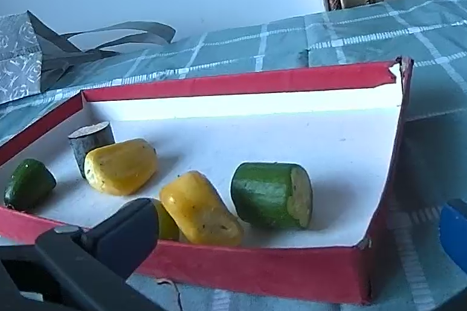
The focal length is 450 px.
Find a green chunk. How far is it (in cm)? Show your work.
Location: (269, 193)
Opposite edges: (231, 195), (312, 195)
Size in the image = 312 - 231 = 81 px
True size ≈ 4.1 cm
Distance from the camera = focal length · true size / size in the image = 450 · 4.1 / 81 = 22.8 cm
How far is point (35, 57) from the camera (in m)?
0.545
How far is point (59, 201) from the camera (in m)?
0.290
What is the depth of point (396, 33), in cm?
51.1
